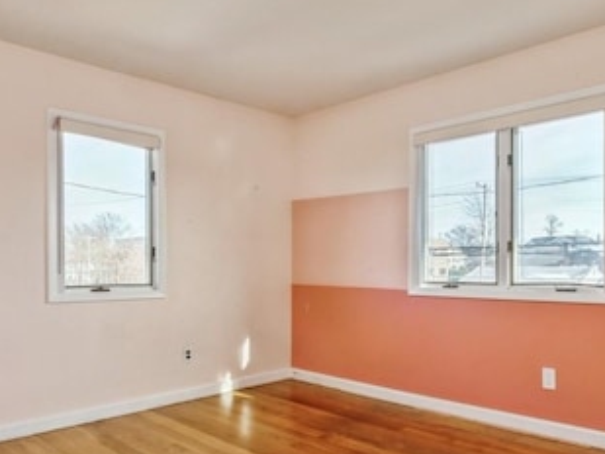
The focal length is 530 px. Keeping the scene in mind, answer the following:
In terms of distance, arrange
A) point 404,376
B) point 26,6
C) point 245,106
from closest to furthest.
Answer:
point 26,6
point 404,376
point 245,106

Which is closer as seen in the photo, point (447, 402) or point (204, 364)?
point (447, 402)

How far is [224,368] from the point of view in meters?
4.66

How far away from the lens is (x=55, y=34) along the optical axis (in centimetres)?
362

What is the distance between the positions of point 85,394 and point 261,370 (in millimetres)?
1531

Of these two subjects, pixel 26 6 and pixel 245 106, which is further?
pixel 245 106

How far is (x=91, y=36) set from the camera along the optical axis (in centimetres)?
364

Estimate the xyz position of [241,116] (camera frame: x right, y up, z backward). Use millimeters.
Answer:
(-508, 977, -4985)

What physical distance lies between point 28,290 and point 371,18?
2.81m

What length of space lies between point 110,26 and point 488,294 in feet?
9.74

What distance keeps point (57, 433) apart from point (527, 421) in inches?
123

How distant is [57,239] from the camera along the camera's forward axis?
3878 mm

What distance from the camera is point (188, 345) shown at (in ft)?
14.6

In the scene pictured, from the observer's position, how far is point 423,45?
3541 mm

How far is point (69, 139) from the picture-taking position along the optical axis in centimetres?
403

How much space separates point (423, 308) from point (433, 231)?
61cm

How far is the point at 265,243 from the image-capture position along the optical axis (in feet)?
16.6

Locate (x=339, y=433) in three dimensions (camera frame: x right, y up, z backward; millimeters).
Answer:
(260, -1381, -3404)

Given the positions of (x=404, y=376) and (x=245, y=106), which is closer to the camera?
(x=404, y=376)

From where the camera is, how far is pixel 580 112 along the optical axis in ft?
10.4

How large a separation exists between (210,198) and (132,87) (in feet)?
3.38

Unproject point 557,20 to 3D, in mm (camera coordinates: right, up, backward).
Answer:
(1524, 1220, -3067)

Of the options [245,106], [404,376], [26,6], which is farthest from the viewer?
[245,106]
